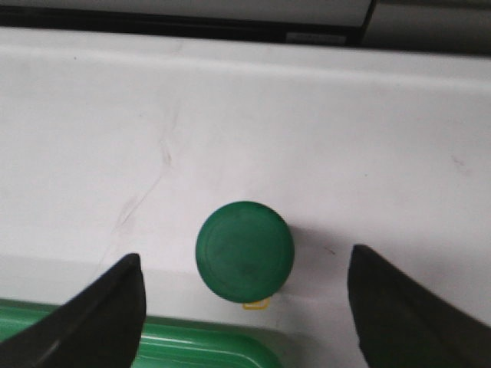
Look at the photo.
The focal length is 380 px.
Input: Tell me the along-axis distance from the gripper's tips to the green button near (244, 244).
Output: ~3 cm.
